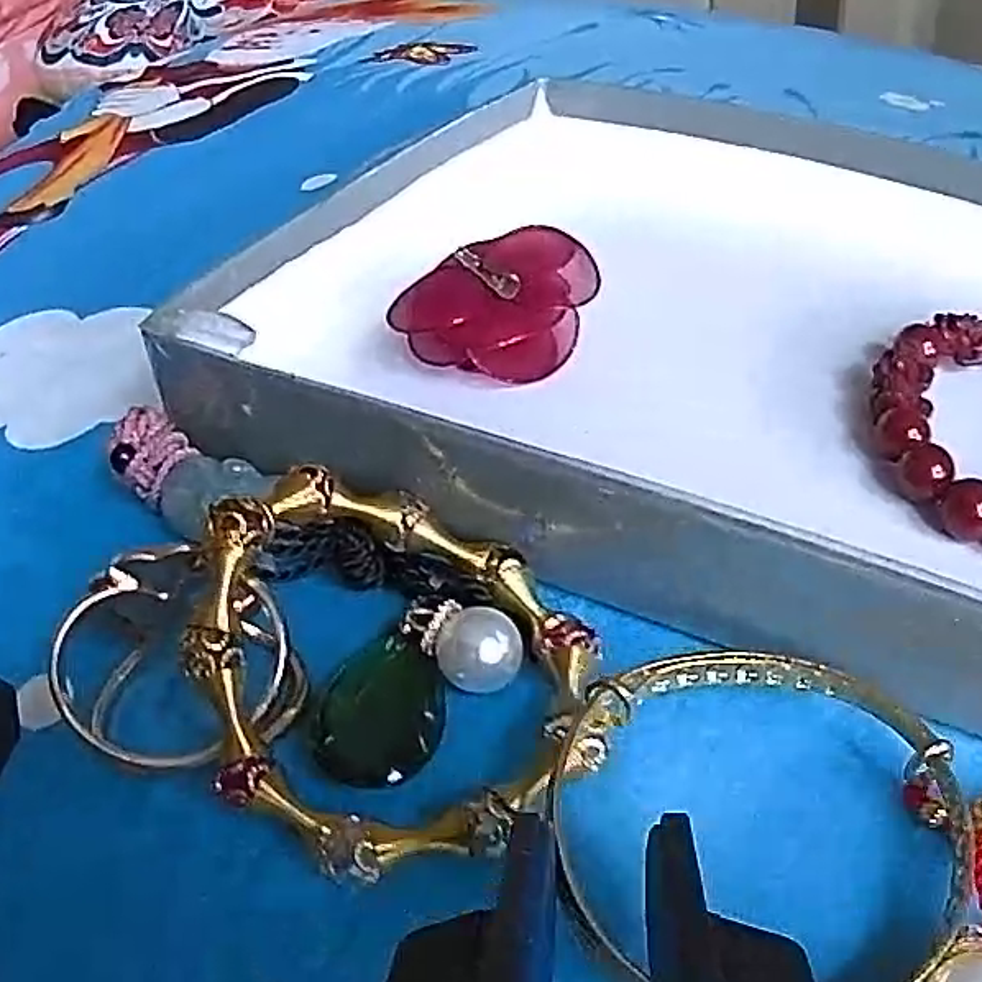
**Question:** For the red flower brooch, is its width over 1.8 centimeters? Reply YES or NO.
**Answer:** YES

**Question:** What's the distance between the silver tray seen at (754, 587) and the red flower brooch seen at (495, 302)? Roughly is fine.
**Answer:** Just about 9 centimeters.

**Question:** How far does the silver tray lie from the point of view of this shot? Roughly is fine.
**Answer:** Maybe 15 centimeters.

